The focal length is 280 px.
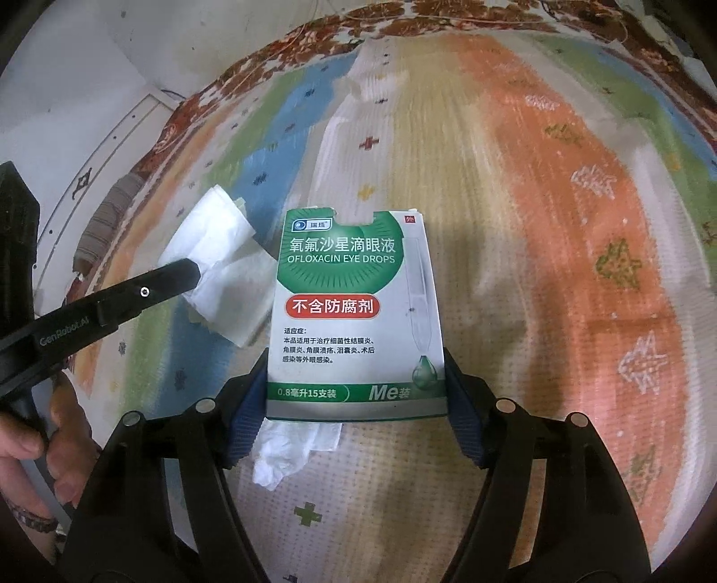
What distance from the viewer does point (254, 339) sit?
185mm

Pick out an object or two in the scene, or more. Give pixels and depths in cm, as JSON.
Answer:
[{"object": "crumpled tissue", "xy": [286, 453], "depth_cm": 13.6}, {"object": "bedspread", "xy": [515, 233], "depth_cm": 15.1}, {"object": "eye-drop box", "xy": [353, 310], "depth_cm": 10.9}]

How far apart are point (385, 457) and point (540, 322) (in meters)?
0.109

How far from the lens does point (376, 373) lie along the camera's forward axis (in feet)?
0.323

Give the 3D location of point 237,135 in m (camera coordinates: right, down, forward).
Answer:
(-0.223, -0.281, 0.432)

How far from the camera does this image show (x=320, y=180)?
0.244 meters

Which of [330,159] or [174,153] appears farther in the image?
[174,153]

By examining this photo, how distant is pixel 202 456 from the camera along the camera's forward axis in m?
0.052

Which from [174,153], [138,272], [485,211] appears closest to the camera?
[485,211]

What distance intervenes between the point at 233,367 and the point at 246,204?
18.4 cm

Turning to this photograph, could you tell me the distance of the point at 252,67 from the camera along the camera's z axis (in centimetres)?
70.9

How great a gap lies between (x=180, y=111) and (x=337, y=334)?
1.352 m

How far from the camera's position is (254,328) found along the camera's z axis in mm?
180

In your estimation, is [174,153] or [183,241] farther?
[174,153]

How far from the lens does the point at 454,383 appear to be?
9.0 cm

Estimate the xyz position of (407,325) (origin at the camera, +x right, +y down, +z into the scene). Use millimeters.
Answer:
(20, 16, 107)

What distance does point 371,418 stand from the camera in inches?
3.63

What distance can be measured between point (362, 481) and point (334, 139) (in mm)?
301
